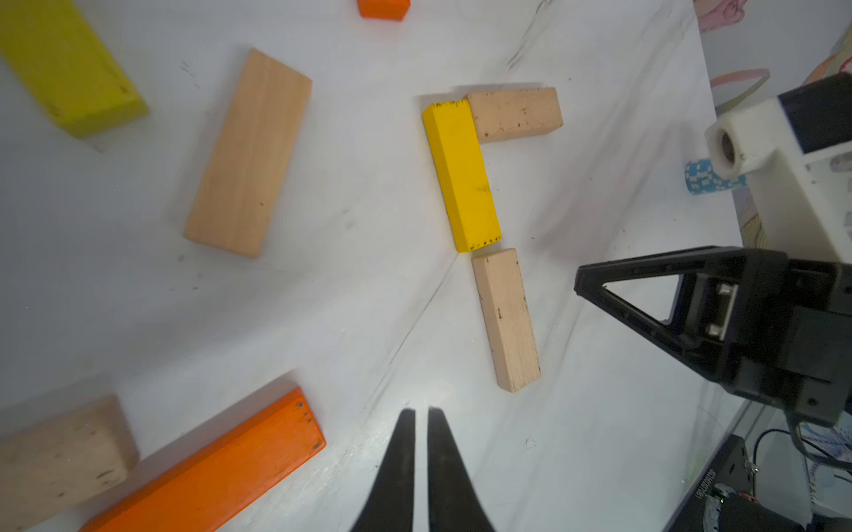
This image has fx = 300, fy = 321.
<question>What gripper opening do I need for the broad beige block near x=501, y=296? Answer in meters. Answer in a sentence.</question>
<answer>My estimate is 0.03 meters.</answer>
<question>Width of the yellow block near x=447, y=119 please. Answer in meters. Tell me briefly.</question>
<answer>Roughly 0.03 meters.</answer>
<question>Work out how far the broad beige block near x=501, y=296 is from the camera's viewpoint. Answer in meters. Tell me briefly.</question>
<answer>Somewhere near 0.20 meters.</answer>
<question>how big is the broad beige block near x=501, y=296 lengthwise
Answer in meters. Tell me briefly.</question>
<answer>Roughly 0.09 meters at its longest.</answer>
